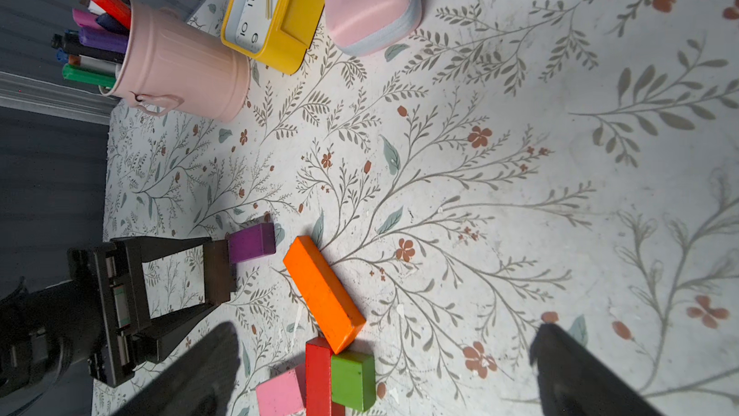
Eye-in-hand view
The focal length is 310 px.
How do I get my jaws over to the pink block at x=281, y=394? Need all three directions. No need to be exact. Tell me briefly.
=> Roughly 9 cm left, 19 cm down and 9 cm forward.
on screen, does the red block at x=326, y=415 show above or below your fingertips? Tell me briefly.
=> In the image, the red block at x=326, y=415 is below the fingertips.
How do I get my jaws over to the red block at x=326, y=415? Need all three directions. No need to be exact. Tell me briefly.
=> Roughly 5 cm left, 17 cm down and 6 cm forward.
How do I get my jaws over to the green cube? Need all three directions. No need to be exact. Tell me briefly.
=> Roughly 3 cm left, 13 cm down and 7 cm forward.
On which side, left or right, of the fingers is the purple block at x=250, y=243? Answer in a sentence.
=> The answer is left.
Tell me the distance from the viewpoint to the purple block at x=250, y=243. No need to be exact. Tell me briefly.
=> Around 31 cm.
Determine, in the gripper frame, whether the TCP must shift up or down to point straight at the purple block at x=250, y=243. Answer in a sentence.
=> For pointing at the purple block at x=250, y=243, the required vertical shift in the end effector's frame is down.
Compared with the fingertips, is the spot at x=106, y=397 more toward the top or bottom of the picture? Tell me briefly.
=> The spot at x=106, y=397 is closer to the bottom edge than the fingertips.
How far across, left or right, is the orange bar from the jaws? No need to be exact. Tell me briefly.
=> For the orange bar: 5 cm left.
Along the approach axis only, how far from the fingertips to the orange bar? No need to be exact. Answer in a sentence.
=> That'd be 10 cm.
